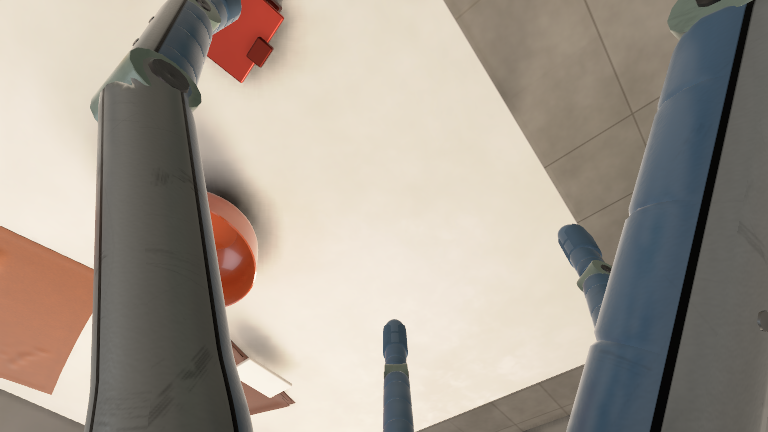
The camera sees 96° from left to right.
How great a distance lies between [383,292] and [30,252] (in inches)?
21.61

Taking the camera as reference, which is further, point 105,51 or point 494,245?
point 494,245

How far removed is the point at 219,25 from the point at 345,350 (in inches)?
24.79

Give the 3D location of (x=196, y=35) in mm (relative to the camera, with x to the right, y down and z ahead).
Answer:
(-46, -44, 85)

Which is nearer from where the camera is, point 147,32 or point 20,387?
point 147,32

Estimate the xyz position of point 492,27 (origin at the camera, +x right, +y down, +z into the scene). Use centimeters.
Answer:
(32.0, -55.6, 102.6)

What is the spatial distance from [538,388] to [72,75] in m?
2.292

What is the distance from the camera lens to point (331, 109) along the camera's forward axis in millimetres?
421

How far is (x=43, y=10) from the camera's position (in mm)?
368

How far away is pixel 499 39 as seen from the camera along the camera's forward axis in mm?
1043

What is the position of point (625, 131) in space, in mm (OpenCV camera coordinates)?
(825, -289, 1189)

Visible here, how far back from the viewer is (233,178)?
1.540 feet

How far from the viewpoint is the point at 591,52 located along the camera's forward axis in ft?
3.481

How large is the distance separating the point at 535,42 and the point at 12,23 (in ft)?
3.716

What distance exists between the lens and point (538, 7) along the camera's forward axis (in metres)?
1.000

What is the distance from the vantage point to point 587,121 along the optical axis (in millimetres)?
1172

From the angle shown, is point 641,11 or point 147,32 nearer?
point 147,32

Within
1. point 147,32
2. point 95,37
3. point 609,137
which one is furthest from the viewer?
point 609,137

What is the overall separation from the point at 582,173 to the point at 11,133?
4.780 ft

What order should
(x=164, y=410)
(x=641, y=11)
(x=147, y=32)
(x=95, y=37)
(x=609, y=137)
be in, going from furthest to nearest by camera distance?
(x=609, y=137), (x=641, y=11), (x=95, y=37), (x=147, y=32), (x=164, y=410)

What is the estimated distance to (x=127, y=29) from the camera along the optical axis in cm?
37.7

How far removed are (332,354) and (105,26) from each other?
585 mm

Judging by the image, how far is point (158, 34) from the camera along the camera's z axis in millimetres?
74
